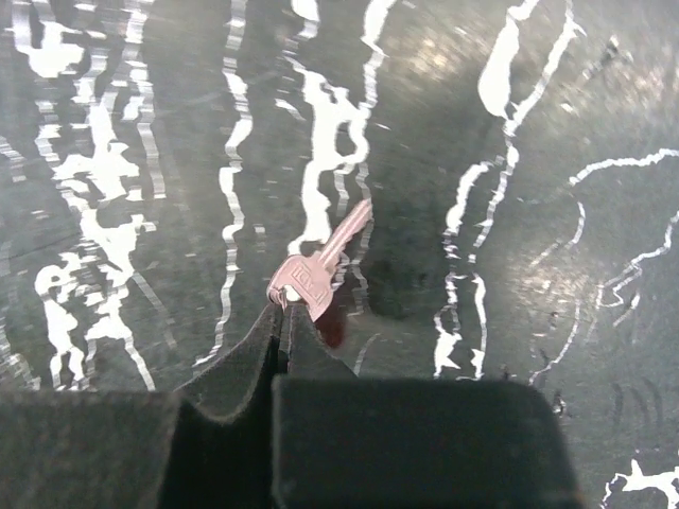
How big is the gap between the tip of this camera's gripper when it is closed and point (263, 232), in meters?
0.050

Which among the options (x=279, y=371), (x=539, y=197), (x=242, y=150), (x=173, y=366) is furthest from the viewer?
(x=173, y=366)

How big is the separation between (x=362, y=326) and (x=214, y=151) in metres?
0.092

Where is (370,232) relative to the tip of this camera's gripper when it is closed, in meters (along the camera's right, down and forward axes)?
(0.030, -0.027, 0.028)

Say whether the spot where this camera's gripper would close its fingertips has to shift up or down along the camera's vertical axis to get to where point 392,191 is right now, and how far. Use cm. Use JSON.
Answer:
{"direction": "up", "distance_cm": 4.2}

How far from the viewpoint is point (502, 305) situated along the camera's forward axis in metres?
0.172

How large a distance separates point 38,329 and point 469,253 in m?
0.227

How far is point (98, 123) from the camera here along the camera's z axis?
0.629ft

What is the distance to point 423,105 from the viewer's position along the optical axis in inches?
6.22

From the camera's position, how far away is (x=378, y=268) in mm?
180

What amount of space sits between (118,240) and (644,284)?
211mm

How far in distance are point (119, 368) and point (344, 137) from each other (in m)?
0.169

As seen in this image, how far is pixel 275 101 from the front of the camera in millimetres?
170

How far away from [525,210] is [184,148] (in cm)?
13.2

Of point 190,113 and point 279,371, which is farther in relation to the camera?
point 190,113

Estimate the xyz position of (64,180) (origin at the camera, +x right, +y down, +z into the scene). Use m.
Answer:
(-0.129, -0.035, 0.206)

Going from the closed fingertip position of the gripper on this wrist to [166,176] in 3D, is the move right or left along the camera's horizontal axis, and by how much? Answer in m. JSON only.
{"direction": "left", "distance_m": 0.056}

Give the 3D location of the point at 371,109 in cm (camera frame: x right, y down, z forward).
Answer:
(1.1, -5.1, 16.2)

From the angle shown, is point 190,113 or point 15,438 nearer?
point 15,438

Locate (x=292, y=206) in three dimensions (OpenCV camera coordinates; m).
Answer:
(-0.019, -0.019, 0.181)

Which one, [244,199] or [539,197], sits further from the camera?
[244,199]

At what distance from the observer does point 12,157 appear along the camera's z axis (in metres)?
0.209

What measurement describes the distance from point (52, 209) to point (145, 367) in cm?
9.0

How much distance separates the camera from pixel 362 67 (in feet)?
0.522

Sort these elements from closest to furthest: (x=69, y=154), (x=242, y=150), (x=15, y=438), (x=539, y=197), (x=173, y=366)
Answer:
(x=15, y=438) → (x=539, y=197) → (x=242, y=150) → (x=69, y=154) → (x=173, y=366)

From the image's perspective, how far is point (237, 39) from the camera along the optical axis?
0.547ft

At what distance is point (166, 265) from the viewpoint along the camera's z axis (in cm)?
20.5
